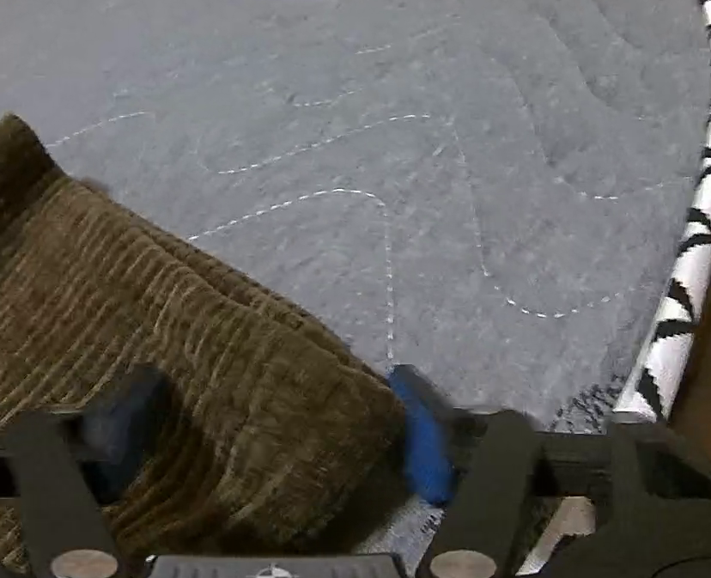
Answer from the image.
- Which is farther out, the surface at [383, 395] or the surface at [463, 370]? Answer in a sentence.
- Of the surface at [383, 395] and the surface at [463, 370], the one farther from the camera is the surface at [463, 370].
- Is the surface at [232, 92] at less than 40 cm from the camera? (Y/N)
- Y
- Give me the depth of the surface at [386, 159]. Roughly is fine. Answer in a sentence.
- The camera depth at the surface at [386, 159] is 23 cm.
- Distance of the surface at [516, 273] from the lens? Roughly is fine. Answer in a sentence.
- The surface at [516, 273] has a depth from the camera of 18 cm.
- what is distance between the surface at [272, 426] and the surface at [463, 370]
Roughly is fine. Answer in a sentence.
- The actual distance between the surface at [272, 426] and the surface at [463, 370] is close to 6 cm.
